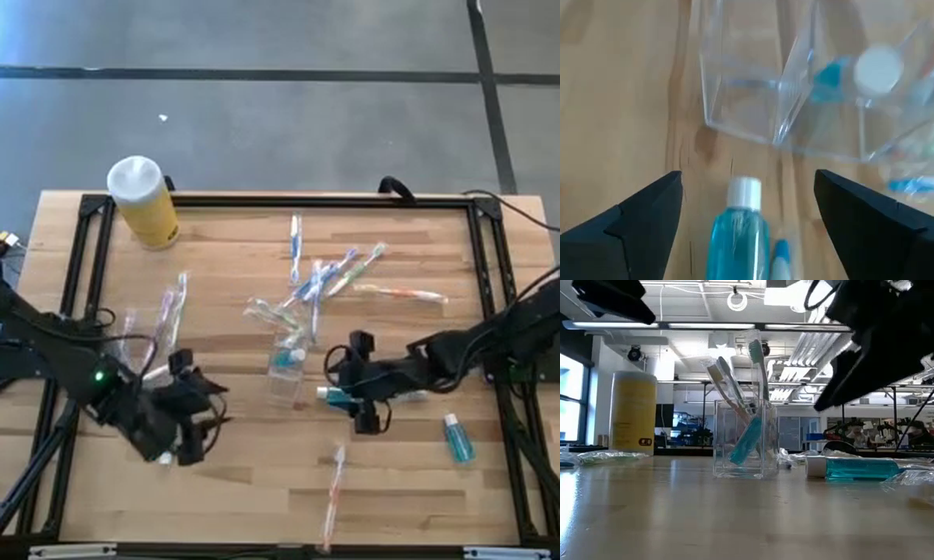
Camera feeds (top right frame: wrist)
Relative to the claw's center line in the wrist camera, how far up or down is the teal white-capped tube near 743,223? Answer: 4.1 centimeters down in the tool frame.
How far to the side of the end effector does the teal white-capped tube near 743,223 lie? Answer: Best guess: 0.2 centimeters left.
how far in front of the tool tip is the teal white-capped tube near 743,223, along the approach Answer: About 2.2 centimeters, forward only.
